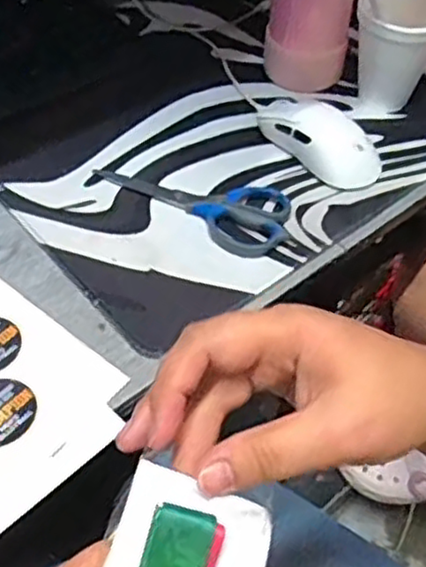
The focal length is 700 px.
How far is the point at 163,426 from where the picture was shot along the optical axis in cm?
27.1

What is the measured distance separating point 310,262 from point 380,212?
3.44 inches

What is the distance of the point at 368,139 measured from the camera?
0.600 metres

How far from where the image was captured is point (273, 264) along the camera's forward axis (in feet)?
1.688

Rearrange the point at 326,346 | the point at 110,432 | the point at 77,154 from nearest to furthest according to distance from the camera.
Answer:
the point at 326,346 < the point at 110,432 < the point at 77,154

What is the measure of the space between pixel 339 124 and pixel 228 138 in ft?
0.314

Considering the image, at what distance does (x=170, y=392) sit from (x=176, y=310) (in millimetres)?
217

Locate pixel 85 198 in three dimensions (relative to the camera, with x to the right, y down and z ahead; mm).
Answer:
(-101, -68, 553)

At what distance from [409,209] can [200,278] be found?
19.6 cm

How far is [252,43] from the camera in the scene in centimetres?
71.5

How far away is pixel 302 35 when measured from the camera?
62.9 centimetres

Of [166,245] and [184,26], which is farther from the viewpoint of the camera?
[184,26]

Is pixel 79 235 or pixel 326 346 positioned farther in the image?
pixel 79 235

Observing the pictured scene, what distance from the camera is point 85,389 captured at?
44.4cm

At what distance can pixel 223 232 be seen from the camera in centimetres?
53.2

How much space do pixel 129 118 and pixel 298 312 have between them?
1.280 ft

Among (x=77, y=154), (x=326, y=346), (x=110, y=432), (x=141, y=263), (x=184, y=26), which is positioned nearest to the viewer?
(x=326, y=346)

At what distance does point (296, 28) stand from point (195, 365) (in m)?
0.447

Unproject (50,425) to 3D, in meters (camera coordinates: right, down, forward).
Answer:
(-0.097, 0.084, 0.430)

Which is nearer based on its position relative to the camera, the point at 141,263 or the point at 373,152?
the point at 141,263

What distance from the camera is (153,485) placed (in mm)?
272

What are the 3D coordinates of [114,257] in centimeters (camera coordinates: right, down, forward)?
(-7.2, -2.0, 51.4)

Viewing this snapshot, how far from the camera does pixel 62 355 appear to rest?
45.9 centimetres
